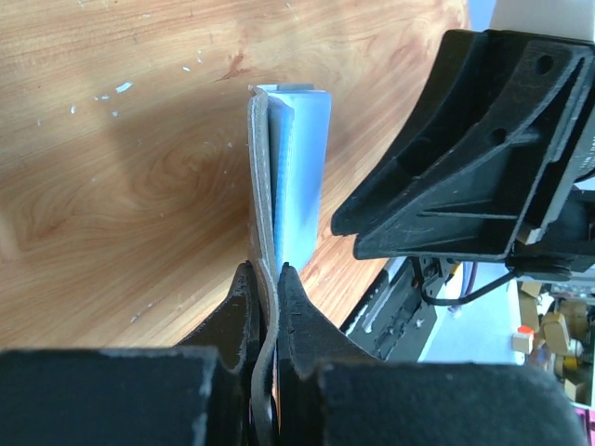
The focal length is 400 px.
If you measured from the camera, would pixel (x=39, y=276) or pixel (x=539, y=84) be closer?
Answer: pixel (x=39, y=276)
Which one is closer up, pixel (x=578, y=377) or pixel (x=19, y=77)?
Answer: pixel (x=19, y=77)
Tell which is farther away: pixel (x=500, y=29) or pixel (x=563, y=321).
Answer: pixel (x=563, y=321)
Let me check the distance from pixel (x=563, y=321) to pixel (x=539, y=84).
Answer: 455.5 centimeters
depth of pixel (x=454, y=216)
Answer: 19.6 centimeters
